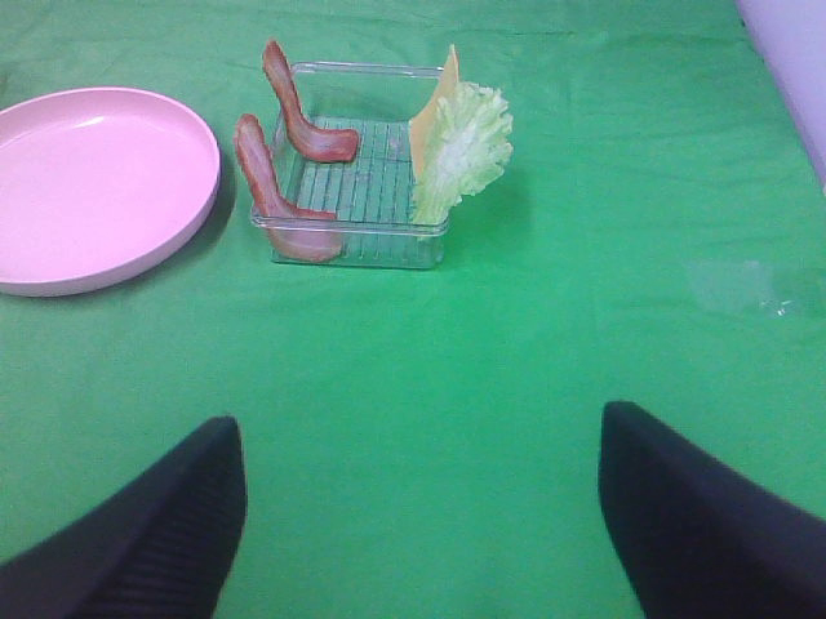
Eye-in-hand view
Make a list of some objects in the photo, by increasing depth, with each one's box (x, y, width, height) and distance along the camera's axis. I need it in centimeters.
- green lettuce leaf: [410, 81, 102, 143], 43.5 cm
- pink plate: [0, 88, 219, 209], 48.9 cm

